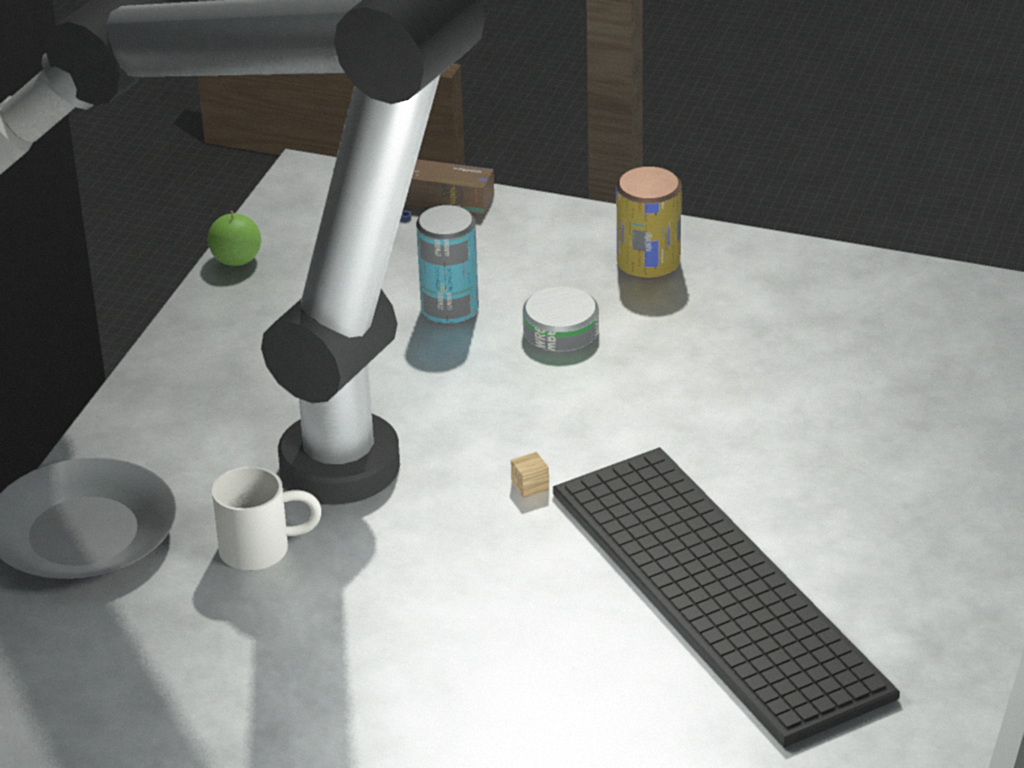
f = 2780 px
depth from camera for the keyboard seen at [726, 597]
271 cm
How far away from the viewer does the point at [899, 349] sit?
306 cm
depth from camera for the cube seen at [530, 474]
285 cm
